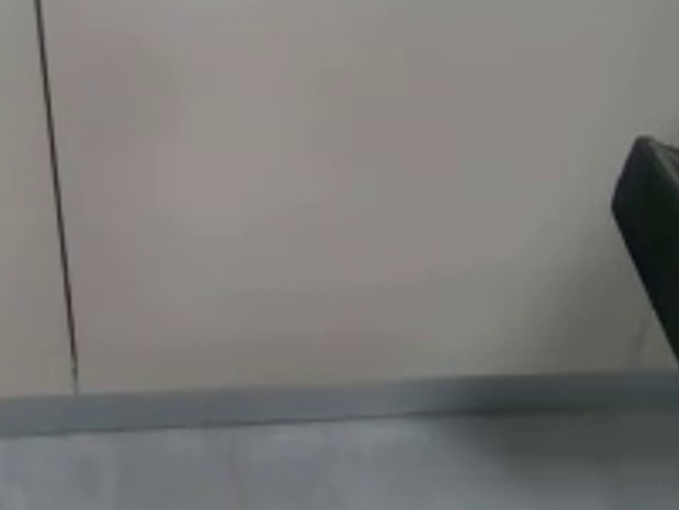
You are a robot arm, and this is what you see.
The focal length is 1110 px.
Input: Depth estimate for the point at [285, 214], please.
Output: 0.706 meters.
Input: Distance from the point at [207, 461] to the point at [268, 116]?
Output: 0.335 meters.
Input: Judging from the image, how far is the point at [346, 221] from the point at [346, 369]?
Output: 0.147 meters.
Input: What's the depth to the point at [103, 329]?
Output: 0.746 meters.
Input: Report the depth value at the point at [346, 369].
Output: 0.823 meters.
